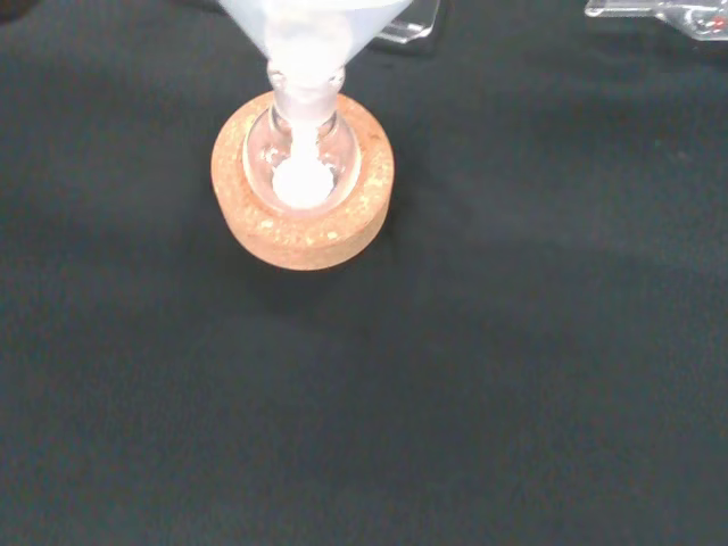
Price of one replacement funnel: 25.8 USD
Depth reading at pixel (473,99)? Use mm.
approx. 350 mm
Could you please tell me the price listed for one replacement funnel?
25.8 USD
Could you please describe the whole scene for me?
A clear glass flask sits in a round cork ring, with a translucent funnel in its neck and white material inside. Parts of other clear glass or plastic items show along the top edge. Most of the rest of the view is an empty dark surface.
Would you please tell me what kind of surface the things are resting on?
They are resting on a plain, dark, nearly black surface.
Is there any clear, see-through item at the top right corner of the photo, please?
Yes, there is.
